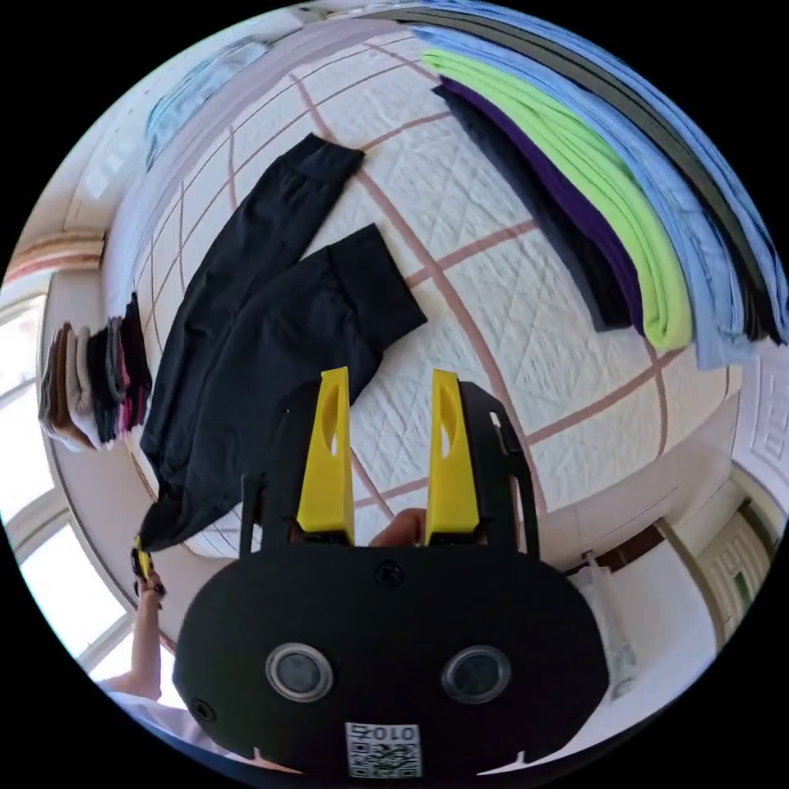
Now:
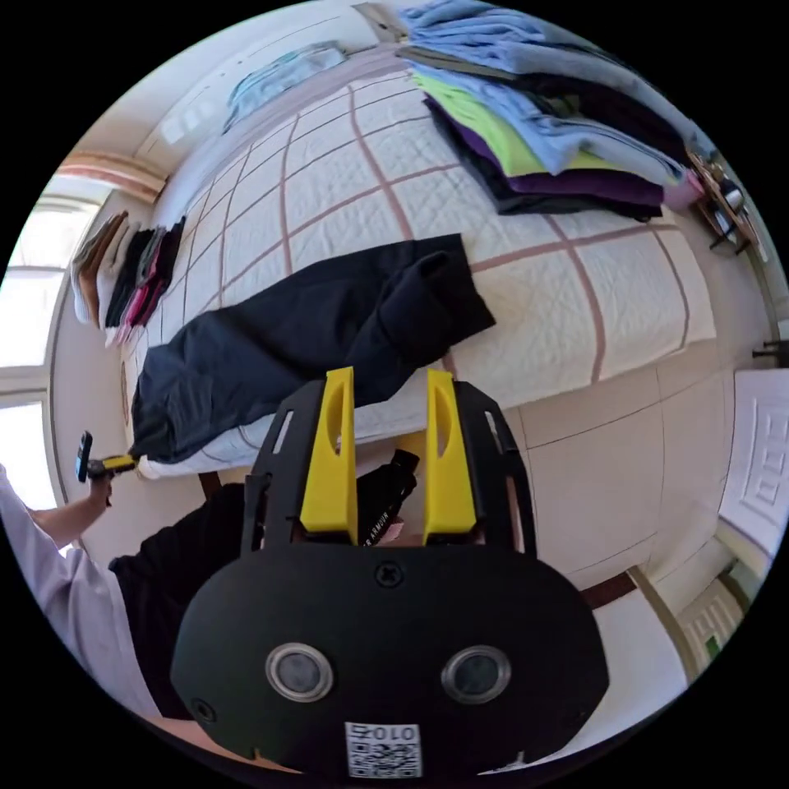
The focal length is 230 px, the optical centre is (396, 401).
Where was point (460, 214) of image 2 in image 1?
[558, 337]
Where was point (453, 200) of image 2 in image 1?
[546, 306]
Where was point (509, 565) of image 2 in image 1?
on the gripper
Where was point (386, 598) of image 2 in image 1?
on the gripper
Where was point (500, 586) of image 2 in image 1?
on the gripper
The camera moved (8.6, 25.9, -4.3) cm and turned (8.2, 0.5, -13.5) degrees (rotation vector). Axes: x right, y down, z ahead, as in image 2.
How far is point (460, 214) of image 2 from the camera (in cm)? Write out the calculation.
In image 1: (558, 337)
Lens distortion: too large to triangulate
Depth by eye: about 24.8 cm
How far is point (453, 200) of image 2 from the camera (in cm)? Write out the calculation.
In image 1: (546, 306)
Lens distortion: too large to triangulate
Depth by eye: about 24.9 cm
